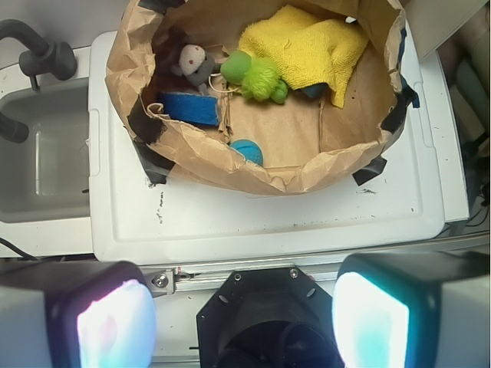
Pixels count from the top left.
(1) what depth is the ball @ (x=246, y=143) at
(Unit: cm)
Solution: Approximately 25.8 cm
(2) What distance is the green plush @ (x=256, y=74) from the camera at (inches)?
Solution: Approximately 10.1 in
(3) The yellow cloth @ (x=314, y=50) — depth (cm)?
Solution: Approximately 25.1 cm
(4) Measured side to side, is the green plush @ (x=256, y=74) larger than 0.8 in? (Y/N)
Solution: Y
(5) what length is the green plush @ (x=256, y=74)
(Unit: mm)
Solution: Approximately 73 mm
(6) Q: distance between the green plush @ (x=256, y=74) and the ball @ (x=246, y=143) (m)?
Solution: Approximately 0.072 m
